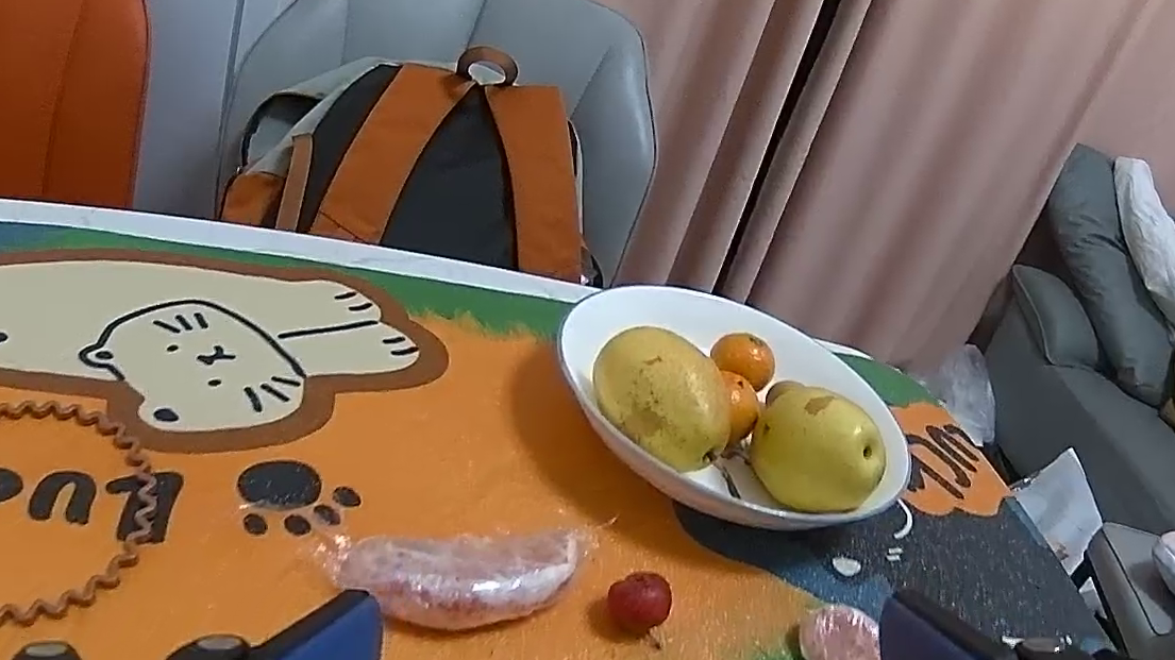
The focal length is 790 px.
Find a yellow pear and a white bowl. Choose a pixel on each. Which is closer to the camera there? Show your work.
Yellow pear: at (816, 452), depth ~ 36.6 cm
White bowl: at (644, 303), depth ~ 47.5 cm
Depths: 36.6 < 47.5
Closer to the camera: yellow pear
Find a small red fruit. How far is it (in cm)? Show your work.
Pixel: (639, 601)
Edges: (612, 620), (667, 583)
Span in pixels = sqrt((667 - 612)**2 + (620 - 583)**2) = 66 px
Real span ~ 2.6 cm
Distance = focal length * real span / span in pixels = 790 * 2.6 / 66 = 31.1 cm
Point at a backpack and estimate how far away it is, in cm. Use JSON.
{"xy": [397, 154], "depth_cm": 69.2}
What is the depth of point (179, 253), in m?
0.425
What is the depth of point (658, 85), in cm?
149.5
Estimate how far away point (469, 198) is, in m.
0.710
